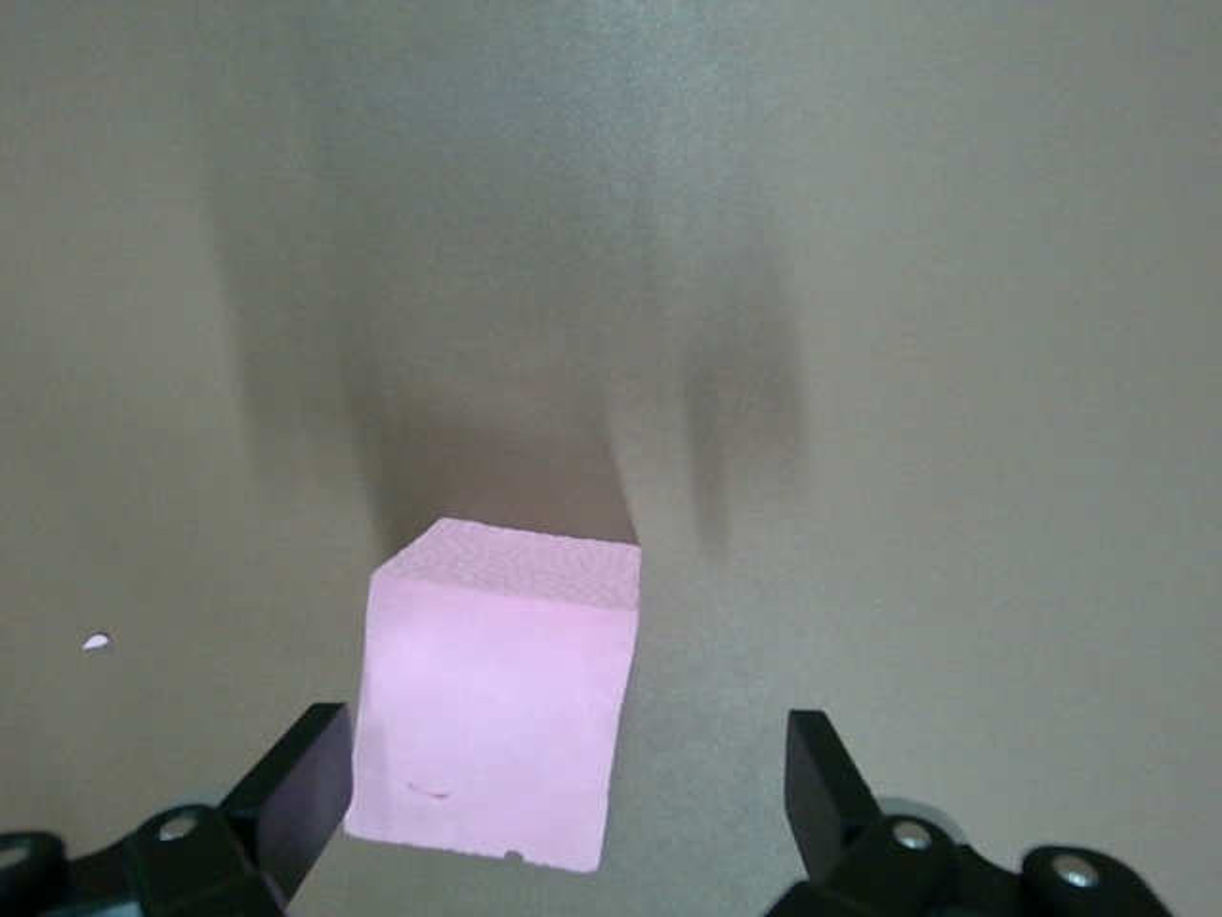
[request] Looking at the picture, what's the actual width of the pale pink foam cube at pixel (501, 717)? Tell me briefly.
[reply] Edge to edge, the pale pink foam cube at pixel (501, 717) spans 5.8 cm.
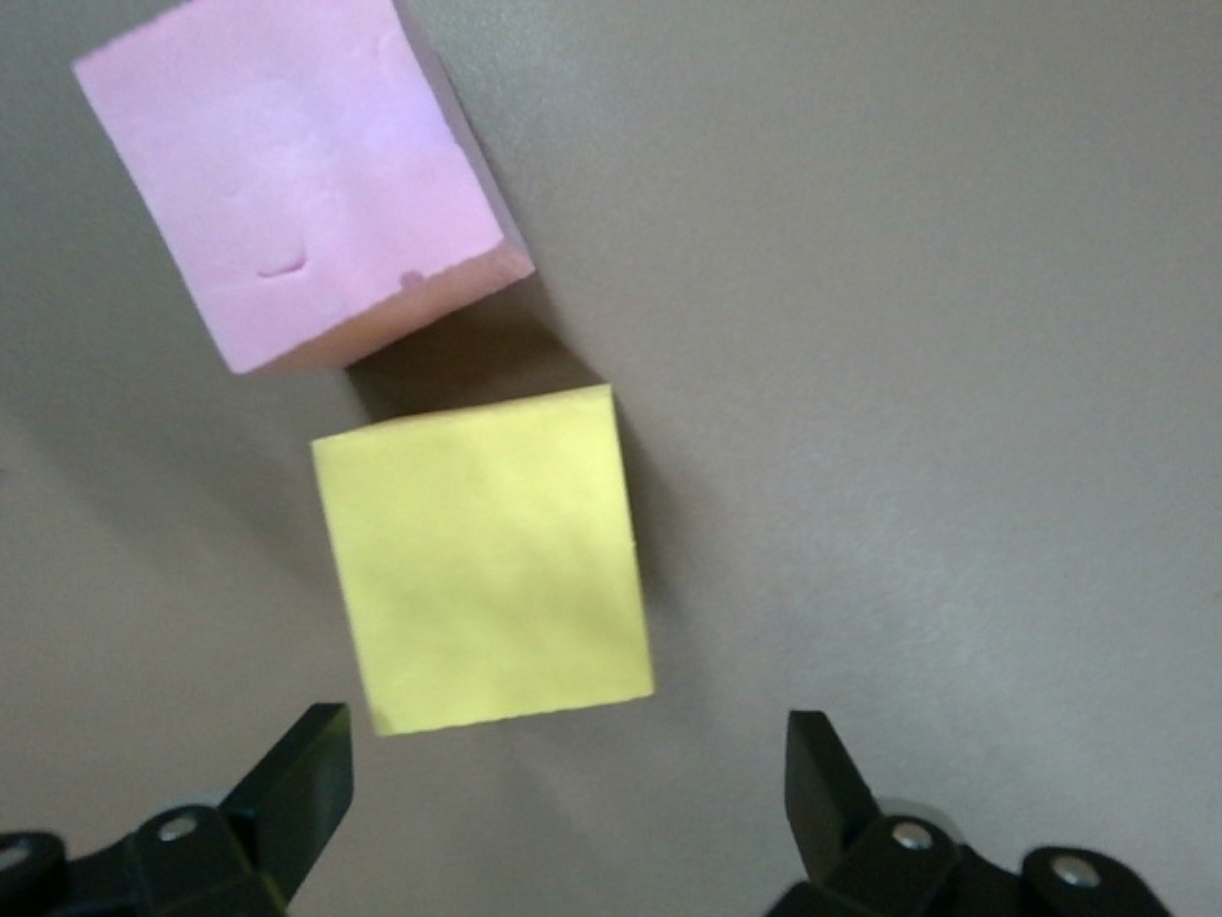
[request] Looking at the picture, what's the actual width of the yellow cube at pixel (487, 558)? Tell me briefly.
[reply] Edge to edge, the yellow cube at pixel (487, 558) spans 5.8 cm.
